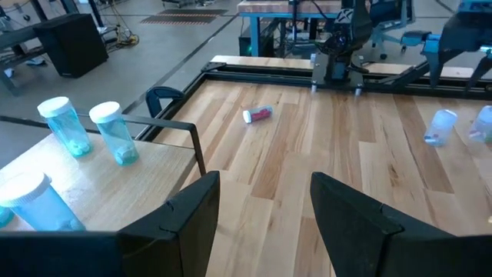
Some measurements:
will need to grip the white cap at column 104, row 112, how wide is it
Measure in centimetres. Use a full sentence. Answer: The width of the white cap at column 104, row 112 is 2.7 centimetres.
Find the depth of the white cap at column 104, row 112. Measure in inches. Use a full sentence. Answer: Seen from the camera, the white cap at column 104, row 112 lies at a depth of 8.8 inches.
